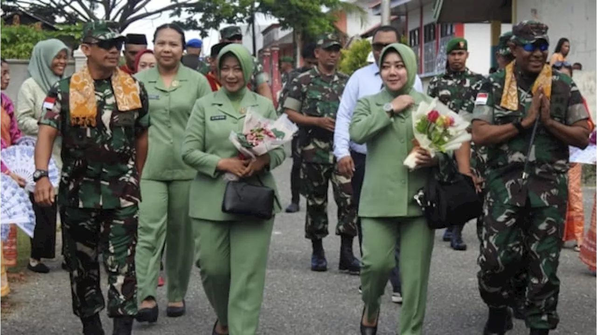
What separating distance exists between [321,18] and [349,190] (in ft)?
118

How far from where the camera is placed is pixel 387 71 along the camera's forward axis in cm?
644

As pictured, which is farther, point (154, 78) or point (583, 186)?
point (583, 186)

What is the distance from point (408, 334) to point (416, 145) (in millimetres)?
1151

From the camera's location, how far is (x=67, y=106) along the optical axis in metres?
6.26

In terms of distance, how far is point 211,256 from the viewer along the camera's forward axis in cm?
644

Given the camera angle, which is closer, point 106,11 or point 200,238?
point 200,238

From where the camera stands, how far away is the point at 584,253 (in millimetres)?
9406

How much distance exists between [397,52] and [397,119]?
0.41 m

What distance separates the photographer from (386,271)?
6516 millimetres

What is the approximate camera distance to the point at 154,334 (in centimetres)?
715

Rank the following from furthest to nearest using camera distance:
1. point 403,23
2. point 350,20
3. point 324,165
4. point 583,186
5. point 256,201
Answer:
point 350,20 → point 403,23 → point 583,186 → point 324,165 → point 256,201

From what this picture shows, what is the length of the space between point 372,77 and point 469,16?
1175cm

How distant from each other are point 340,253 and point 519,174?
3572mm

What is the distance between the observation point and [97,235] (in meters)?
6.47

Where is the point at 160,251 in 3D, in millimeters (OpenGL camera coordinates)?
(-995, -604, -7570)

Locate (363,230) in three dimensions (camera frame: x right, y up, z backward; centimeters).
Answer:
(40, -39, -654)

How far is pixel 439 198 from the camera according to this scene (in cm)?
627

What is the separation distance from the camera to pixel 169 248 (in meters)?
7.75

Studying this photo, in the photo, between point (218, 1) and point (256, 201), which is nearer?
point (256, 201)

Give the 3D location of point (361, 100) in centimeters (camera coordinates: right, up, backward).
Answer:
(40, 42, -664)

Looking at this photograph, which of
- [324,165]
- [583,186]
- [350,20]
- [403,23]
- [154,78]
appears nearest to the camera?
[154,78]

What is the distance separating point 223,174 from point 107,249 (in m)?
0.84
